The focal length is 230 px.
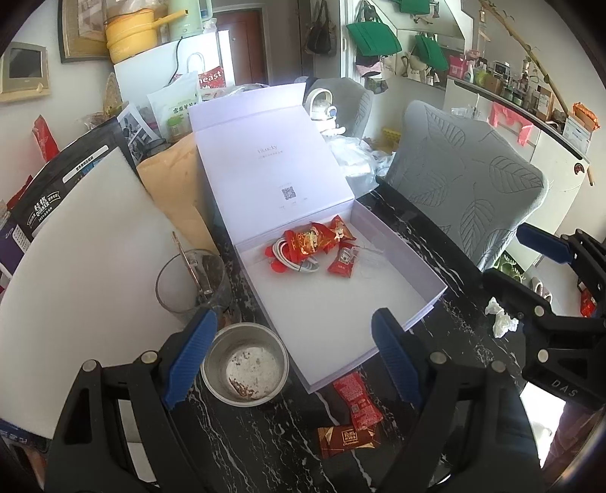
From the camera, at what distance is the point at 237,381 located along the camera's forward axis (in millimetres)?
250

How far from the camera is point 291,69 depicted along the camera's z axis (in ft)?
8.688

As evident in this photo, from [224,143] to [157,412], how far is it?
39.3cm

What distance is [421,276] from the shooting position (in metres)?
0.306

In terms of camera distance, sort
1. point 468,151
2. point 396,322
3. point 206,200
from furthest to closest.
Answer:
point 468,151
point 206,200
point 396,322

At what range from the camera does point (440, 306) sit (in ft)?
0.996

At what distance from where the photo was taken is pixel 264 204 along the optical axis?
1.159ft

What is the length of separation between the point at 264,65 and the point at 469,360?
14.126 ft

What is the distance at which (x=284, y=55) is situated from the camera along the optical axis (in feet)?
8.438

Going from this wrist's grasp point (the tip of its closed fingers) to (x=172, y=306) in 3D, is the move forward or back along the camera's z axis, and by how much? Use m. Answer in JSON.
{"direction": "forward", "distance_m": 0.103}

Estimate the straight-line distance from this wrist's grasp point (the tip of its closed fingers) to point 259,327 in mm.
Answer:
139

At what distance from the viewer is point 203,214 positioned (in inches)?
15.61

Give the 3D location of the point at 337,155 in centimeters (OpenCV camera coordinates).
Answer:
(8.0, -16.7, 41.3)

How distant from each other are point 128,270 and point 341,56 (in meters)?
2.100

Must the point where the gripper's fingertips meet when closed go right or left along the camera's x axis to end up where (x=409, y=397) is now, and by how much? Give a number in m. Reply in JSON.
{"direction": "right", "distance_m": 0.040}

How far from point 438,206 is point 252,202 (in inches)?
18.29

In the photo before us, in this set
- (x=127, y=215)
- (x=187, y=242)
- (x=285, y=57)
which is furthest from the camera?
(x=285, y=57)

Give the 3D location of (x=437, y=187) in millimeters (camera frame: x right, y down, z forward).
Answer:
(367, -145, 509)

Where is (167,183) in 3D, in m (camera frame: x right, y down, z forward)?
(-0.176, -0.083, 0.278)

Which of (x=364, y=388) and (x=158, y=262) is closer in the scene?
(x=364, y=388)

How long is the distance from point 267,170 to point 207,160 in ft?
0.338

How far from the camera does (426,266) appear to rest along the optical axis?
11.47 inches

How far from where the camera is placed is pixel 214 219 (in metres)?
0.436

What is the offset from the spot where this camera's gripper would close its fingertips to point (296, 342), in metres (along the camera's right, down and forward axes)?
(0.002, 0.094, 0.156)

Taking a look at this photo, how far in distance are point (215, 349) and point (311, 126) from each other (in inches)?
15.91

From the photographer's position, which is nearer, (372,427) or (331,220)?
(372,427)

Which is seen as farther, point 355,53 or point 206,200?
point 355,53
